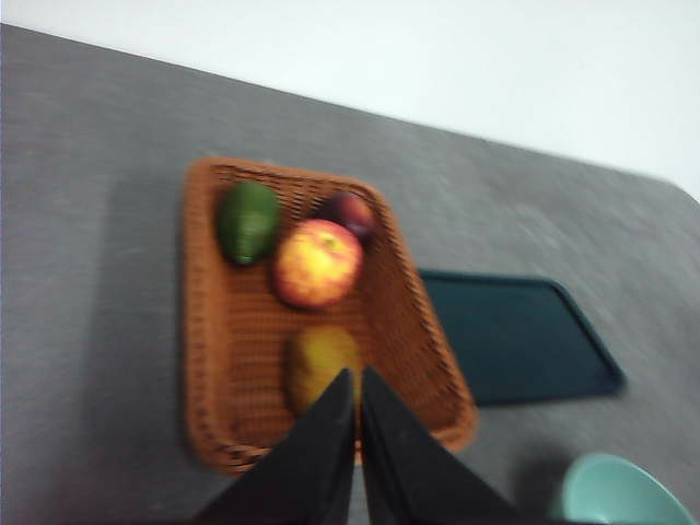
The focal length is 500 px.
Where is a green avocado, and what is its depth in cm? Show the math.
Position in the image: (246, 222)
Edge pixels: (248, 181), (248, 265)
Apparent span = 265 − 181 = 84 px
Actual span ≈ 7.5 cm
Depth = focal length × actual span ÷ apparent span = 500 × 7.5 ÷ 84 = 44.6 cm
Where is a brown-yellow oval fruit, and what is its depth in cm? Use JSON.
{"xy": [322, 368], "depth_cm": 34.0}
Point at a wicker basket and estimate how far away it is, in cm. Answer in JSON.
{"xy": [208, 361], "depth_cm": 30.7}
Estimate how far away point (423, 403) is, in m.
0.379
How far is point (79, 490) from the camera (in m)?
0.287
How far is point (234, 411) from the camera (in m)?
0.344
